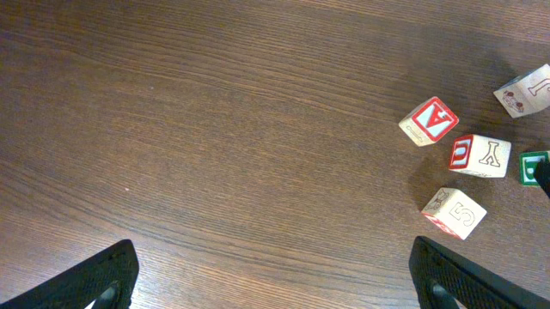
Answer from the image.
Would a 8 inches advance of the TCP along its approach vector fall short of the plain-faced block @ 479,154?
no
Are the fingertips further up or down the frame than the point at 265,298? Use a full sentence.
The fingertips are further up in the frame.
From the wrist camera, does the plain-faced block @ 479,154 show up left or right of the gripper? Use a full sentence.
With respect to the fingers, the plain-faced block @ 479,154 is located on the right.
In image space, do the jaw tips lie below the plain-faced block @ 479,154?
Yes.
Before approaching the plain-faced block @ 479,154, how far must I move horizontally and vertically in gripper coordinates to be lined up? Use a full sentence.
The alignment correction needed for the plain-faced block @ 479,154 in the gripper's own frame is 6.7 inches to the right and 1.1 inches down.
